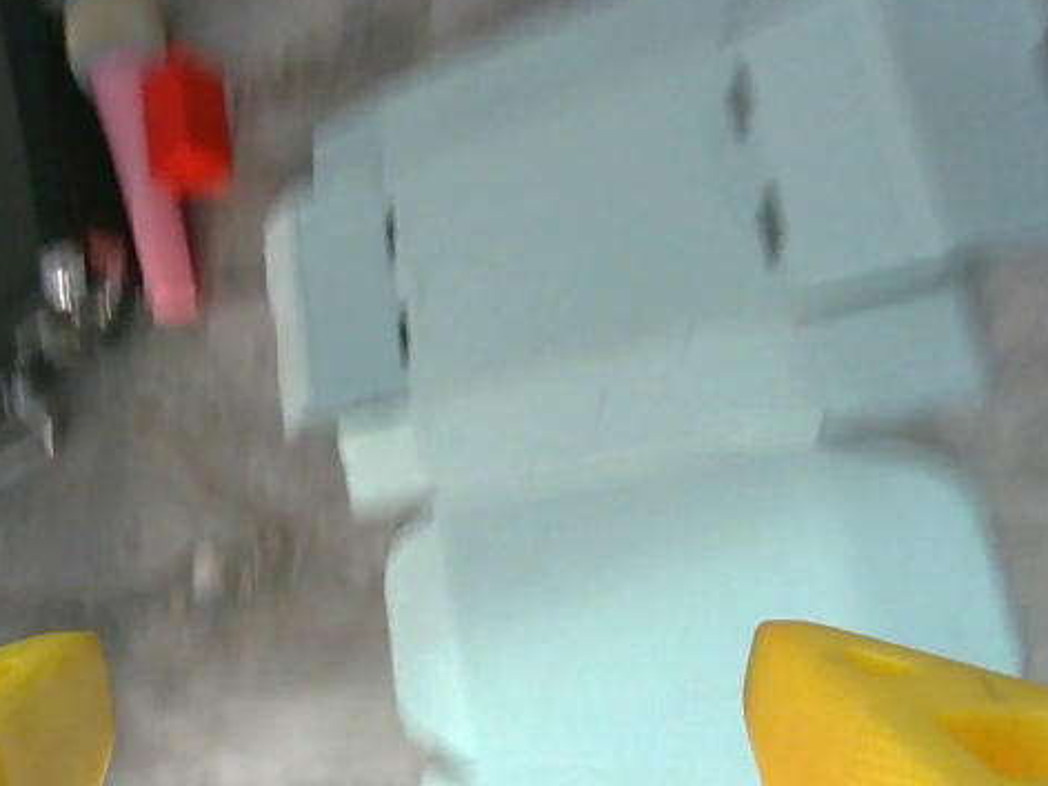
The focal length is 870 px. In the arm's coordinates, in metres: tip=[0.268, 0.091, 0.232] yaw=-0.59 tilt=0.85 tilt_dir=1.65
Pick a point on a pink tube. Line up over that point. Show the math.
Pink tube: at (158, 229)
Spot straight below the gripper: (834, 556)
Gap right in the image ≈ -0.291 m
Gap up in the image ≈ 0.156 m
Image right, in the arm's axes = (cos(yaw), sin(yaw)) = (cos(-0.59), sin(-0.59)) = (0.831, -0.556)
Image up, in the arm's axes = (-sin(yaw), cos(yaw)) = (0.556, 0.831)
Move = gap right * image right + gap up * image up = -0.291 * (0.831, -0.556) + 0.156 * (0.556, 0.831) = (-0.155, 0.291) m
Goal = tip + move = (0.268, 0.091) + (-0.155, 0.291) = (0.113, 0.382) m
Distance to move = sqrt((-0.155)^2 + 0.291^2) = 0.330 m
Lined up already (within 0.02 m)? 0.330 >= 0.02, so no
